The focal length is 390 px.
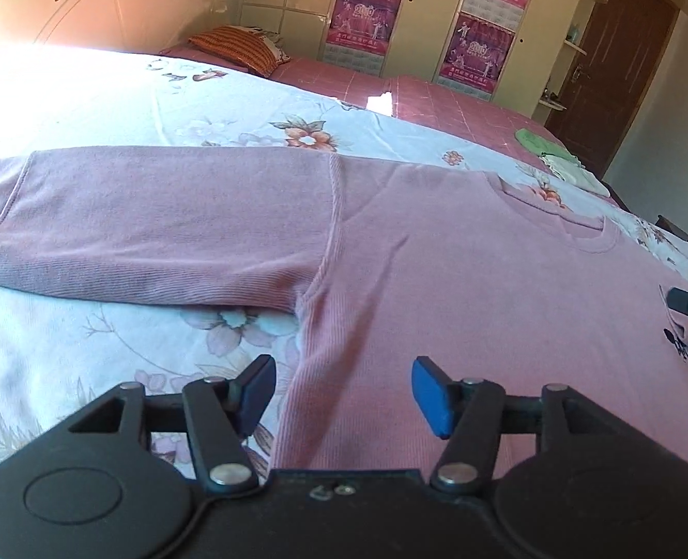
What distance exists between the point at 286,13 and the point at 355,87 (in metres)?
0.987

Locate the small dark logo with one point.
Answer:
(677, 344)

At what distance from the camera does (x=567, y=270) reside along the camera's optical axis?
0.314 metres

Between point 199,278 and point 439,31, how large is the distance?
2.446 metres

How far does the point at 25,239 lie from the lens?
187 mm

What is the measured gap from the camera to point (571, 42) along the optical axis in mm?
2087

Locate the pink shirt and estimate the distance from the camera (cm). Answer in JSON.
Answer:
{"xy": [458, 284], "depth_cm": 26.3}

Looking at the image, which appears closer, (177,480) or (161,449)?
(177,480)

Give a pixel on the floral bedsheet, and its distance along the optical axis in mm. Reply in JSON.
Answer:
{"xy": [71, 346], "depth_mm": 160}

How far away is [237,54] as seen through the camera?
1.360 metres

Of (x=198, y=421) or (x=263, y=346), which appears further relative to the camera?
(x=263, y=346)

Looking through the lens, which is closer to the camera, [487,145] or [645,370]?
[645,370]

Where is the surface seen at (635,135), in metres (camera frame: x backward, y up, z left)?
(-2.544, 1.284, -2.620)

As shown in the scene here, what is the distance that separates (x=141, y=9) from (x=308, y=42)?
4.404ft

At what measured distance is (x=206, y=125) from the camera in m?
0.350

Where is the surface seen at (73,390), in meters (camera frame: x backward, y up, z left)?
(-0.145, -0.053, 0.129)

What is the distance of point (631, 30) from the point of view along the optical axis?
6.392 ft

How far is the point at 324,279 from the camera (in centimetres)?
23.1

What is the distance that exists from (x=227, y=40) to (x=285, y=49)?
0.886 meters

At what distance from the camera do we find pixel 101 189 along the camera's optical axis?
9.59 inches
